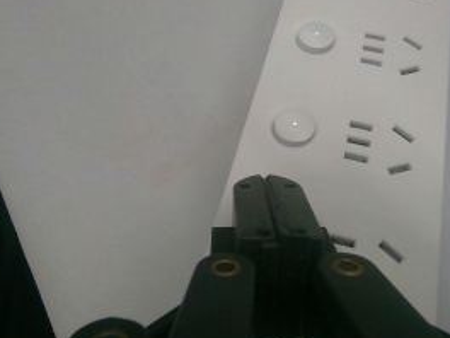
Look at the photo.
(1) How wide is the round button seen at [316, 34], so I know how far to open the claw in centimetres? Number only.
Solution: 1.4
